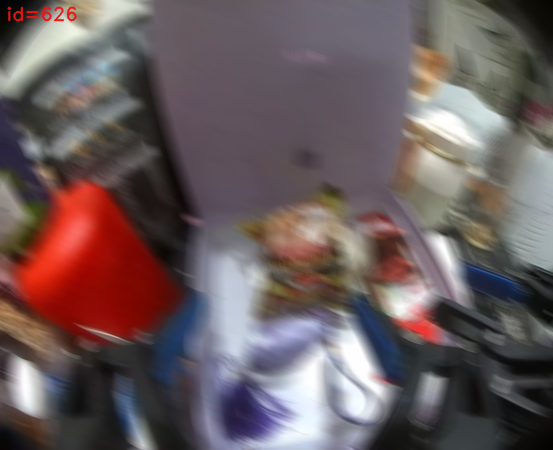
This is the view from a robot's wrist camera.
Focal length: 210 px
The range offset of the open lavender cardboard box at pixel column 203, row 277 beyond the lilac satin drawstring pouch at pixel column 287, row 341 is 0.061 m.
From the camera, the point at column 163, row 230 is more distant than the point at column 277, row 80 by 0.078 m.
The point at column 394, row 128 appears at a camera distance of 0.163 m.
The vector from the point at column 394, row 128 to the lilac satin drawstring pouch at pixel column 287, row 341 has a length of 0.205 m.
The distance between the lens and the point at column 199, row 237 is 0.190 m.
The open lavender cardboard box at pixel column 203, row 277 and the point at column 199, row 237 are 0.038 m apart.
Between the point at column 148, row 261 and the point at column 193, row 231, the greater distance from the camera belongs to the point at column 193, row 231.
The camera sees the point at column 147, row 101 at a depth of 0.129 m.
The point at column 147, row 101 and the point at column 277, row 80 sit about 0.110 m from each other.
